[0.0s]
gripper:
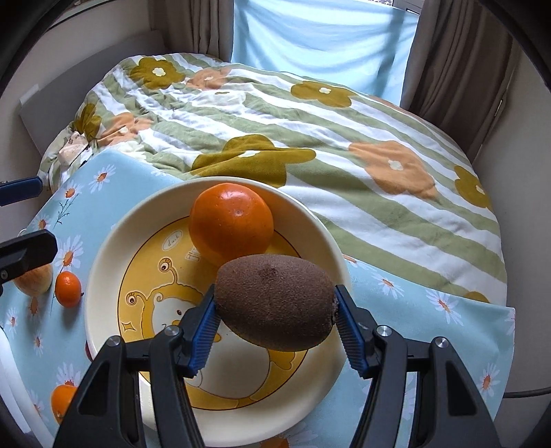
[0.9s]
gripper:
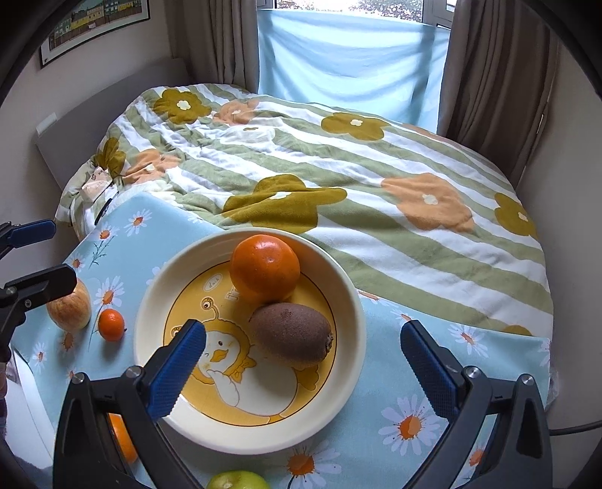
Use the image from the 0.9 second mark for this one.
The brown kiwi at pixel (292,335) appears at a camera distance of 15.8 centimeters.
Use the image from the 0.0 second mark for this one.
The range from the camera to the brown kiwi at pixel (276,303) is 8.8 centimeters.
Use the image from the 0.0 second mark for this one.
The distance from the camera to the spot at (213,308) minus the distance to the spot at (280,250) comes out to -7.4 centimeters.
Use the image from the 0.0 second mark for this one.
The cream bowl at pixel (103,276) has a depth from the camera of 13.0 centimeters.
